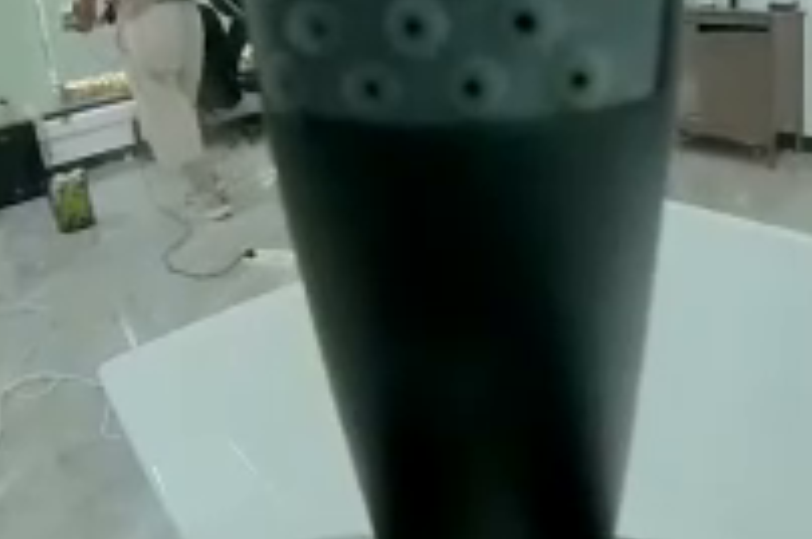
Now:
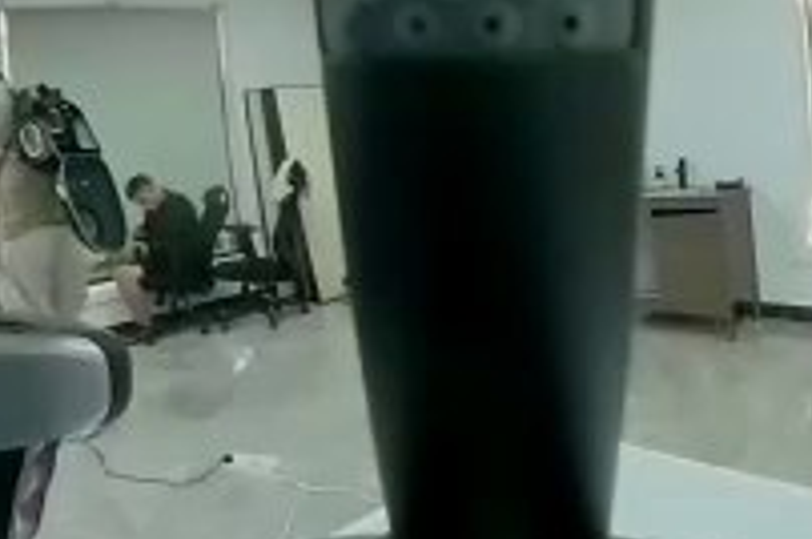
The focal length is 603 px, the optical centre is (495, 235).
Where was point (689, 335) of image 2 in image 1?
[726, 159]
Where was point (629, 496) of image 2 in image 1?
[666, 255]
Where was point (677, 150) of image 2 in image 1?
out of view
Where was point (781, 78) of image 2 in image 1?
out of view
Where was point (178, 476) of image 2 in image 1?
[201, 273]
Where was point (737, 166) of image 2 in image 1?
out of view
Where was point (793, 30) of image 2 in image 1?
out of view
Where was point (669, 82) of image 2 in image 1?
out of view
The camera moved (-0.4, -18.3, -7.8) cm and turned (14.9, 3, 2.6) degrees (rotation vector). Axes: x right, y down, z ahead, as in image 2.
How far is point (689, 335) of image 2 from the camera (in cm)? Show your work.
In image 1: (726, 159)
Lens distortion: too large to triangulate
Depth by eye ≈ 333.8 cm
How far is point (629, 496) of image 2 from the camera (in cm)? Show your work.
In image 1: (666, 255)
Lens distortion: too large to triangulate
Depth by eye ≈ 94.9 cm
